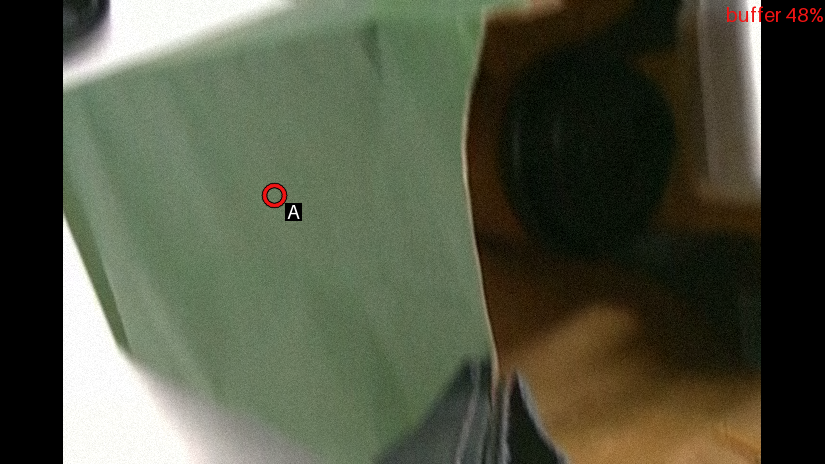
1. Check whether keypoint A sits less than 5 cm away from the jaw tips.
No
